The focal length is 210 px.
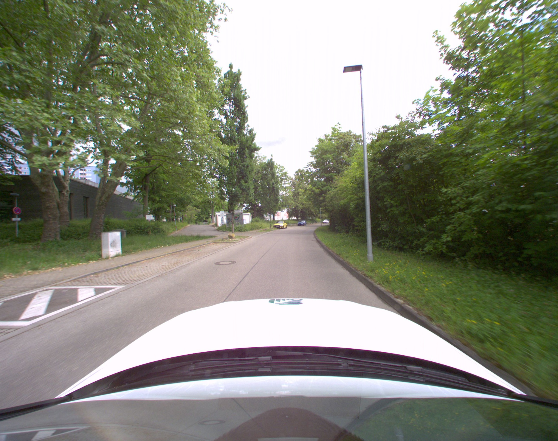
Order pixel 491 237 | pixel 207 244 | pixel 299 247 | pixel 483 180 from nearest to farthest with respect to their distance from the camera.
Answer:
pixel 483 180, pixel 491 237, pixel 299 247, pixel 207 244

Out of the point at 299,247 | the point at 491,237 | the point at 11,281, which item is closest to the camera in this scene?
the point at 491,237

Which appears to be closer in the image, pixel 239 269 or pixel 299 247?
pixel 239 269

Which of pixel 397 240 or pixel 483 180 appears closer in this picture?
pixel 483 180

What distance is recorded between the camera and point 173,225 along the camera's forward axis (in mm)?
35060

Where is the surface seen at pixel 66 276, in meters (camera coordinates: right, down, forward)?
(-6.12, 1.60, 5.91)

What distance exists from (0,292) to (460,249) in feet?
37.8

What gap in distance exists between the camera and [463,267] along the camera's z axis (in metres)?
4.96

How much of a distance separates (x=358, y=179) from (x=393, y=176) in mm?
2008

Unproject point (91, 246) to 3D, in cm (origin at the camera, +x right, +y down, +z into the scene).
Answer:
(-1100, 154, 1201)

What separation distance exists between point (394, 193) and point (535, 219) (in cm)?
402

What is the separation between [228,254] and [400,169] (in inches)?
312

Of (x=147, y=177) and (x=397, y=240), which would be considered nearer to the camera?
(x=397, y=240)

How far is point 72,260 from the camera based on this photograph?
7.85m

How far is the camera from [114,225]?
21309 mm

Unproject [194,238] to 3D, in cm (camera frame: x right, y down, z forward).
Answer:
(-730, 159, 1729)

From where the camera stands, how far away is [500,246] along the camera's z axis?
501cm

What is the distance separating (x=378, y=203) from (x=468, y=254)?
11.2ft

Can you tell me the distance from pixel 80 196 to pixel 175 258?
2667 centimetres

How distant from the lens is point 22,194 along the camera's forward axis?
2154 centimetres

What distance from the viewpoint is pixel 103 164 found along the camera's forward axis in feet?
24.3

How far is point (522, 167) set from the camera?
3915 mm

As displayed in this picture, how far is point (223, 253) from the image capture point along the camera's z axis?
10.2 meters
